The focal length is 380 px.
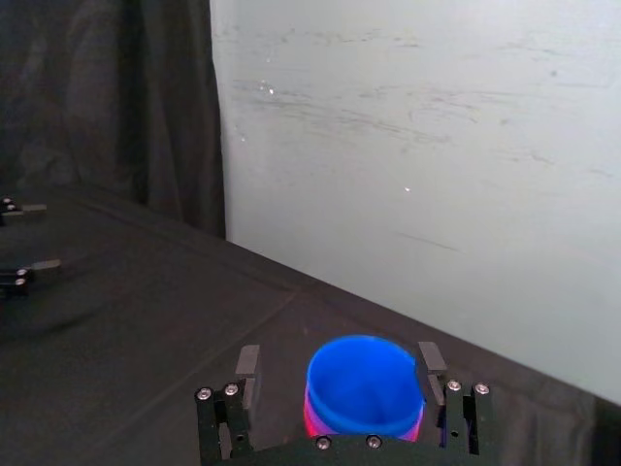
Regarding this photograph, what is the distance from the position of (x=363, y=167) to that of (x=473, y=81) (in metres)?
0.232

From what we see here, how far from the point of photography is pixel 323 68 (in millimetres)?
695

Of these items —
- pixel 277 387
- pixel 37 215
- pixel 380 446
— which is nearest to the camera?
pixel 380 446

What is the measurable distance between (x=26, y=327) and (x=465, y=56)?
0.649 meters

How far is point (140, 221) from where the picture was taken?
613 millimetres

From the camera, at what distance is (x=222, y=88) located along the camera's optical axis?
2.776 ft

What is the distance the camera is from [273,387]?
0.327m

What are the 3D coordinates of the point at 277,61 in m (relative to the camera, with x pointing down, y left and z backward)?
(-0.348, 0.071, -0.746)

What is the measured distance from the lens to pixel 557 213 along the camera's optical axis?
559 mm

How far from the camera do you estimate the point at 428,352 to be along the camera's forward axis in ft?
0.554

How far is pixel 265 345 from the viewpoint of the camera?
0.373 m

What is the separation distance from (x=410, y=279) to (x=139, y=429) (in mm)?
559

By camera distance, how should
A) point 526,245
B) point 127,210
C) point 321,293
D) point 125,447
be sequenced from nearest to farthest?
point 125,447
point 321,293
point 526,245
point 127,210

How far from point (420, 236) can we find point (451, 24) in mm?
341

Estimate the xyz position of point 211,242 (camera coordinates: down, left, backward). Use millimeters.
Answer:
(4, 152, -561)

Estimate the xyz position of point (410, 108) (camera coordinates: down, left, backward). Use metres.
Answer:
(-0.217, -0.160, -0.630)

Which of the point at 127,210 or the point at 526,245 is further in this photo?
the point at 127,210

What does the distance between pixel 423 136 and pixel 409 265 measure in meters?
0.241

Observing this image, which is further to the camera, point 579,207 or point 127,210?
point 127,210

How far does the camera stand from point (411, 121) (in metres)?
0.637

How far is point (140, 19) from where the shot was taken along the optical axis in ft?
2.390

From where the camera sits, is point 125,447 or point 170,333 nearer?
point 125,447

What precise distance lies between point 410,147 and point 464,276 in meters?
0.245
